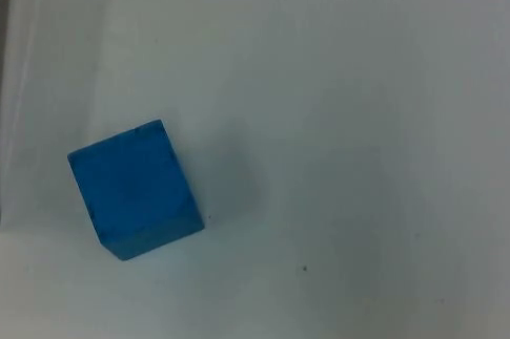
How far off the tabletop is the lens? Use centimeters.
34.5 centimeters
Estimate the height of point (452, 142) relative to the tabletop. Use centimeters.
0.0 centimeters
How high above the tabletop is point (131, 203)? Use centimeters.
5.3 centimeters
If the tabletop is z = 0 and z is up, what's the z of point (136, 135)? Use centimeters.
5.2 centimeters
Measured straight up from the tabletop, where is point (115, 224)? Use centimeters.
5.2 centimeters
